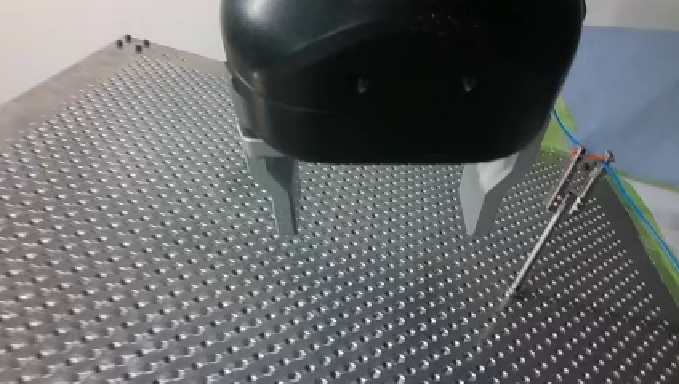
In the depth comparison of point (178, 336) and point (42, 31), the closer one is point (178, 336).
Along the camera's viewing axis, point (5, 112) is 54.8 centimeters out.
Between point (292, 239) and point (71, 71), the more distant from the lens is point (71, 71).
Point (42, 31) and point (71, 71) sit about 82.5 centimeters from each other.
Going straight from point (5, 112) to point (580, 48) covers 113.0 centimeters.
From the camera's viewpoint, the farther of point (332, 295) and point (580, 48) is point (580, 48).
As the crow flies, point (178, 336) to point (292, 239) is 15.2 centimeters.
